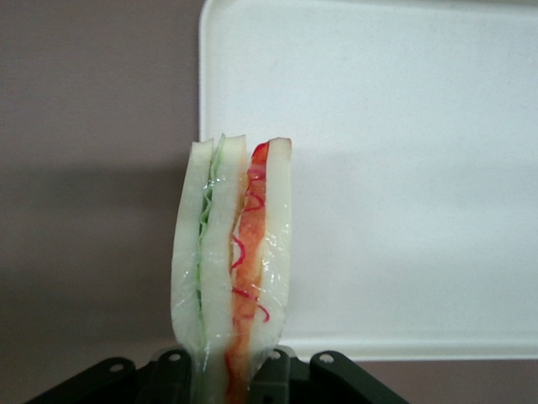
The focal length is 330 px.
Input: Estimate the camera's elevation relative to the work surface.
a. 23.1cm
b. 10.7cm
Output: a
